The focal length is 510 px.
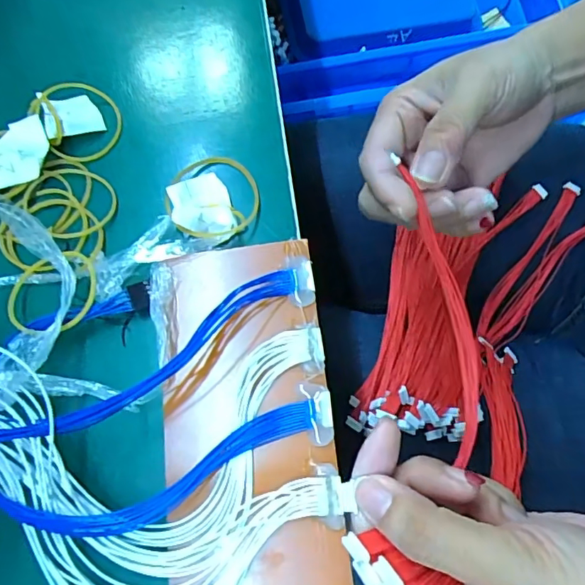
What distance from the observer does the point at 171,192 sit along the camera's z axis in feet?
0.83

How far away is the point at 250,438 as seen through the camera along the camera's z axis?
0.701 ft

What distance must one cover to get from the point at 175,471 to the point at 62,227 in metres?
0.14

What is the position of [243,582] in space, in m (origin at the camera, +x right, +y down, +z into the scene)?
(-0.019, 0.114, 0.200)

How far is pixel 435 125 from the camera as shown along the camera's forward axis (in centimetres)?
24.2

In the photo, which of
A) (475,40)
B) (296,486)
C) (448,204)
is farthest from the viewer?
(475,40)

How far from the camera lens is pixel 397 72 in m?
0.70

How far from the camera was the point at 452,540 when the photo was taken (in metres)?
0.17

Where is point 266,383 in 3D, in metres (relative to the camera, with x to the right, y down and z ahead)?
(-0.011, 0.040, 0.222)

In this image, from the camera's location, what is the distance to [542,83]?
27.7 cm

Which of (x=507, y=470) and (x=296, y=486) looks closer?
(x=296, y=486)

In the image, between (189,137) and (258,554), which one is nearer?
(258,554)

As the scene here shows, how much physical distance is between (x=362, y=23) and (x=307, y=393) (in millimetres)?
801

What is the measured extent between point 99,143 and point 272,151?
0.10 m

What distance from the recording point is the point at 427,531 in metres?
0.18

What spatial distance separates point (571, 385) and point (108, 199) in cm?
31.5

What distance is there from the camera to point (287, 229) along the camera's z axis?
25.7 centimetres

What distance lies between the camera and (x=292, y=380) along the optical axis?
222mm

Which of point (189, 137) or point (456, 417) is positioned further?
point (456, 417)

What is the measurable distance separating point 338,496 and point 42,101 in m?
0.25

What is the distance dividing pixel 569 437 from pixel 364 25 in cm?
75.1

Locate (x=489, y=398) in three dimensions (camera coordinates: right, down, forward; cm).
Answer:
(12.3, 6.7, 31.7)

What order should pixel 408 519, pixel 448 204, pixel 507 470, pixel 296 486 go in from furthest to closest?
pixel 507 470
pixel 448 204
pixel 296 486
pixel 408 519
